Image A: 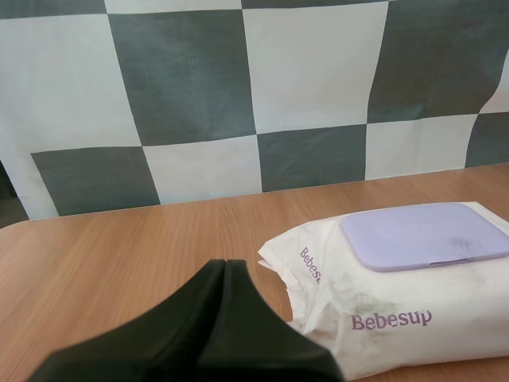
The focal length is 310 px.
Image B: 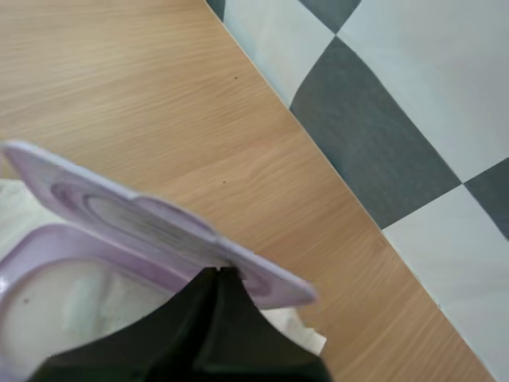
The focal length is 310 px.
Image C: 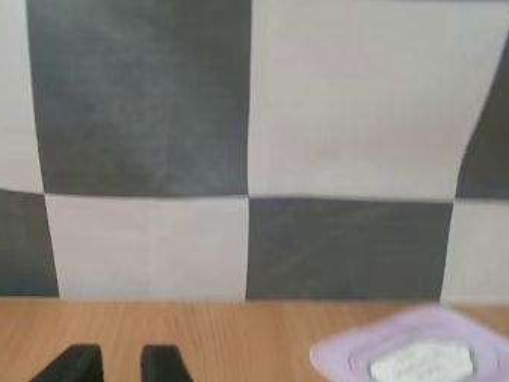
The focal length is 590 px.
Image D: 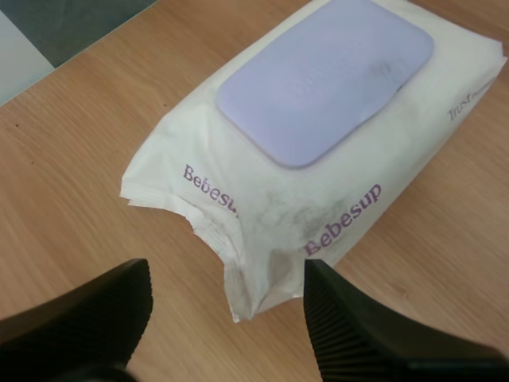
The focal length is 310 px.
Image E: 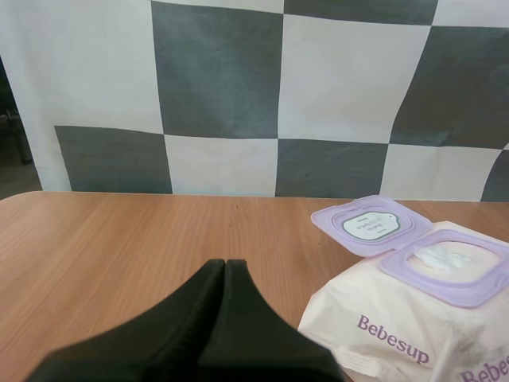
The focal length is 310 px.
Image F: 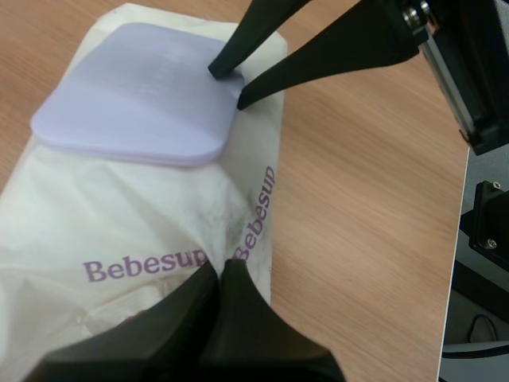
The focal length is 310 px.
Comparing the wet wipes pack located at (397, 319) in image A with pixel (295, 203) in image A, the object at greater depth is pixel (295, 203) in image A.
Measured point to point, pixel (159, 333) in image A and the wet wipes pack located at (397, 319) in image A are 17.1cm apart.
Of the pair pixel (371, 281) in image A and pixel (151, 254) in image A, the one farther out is pixel (151, 254) in image A.
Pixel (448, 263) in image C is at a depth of 47.5cm.
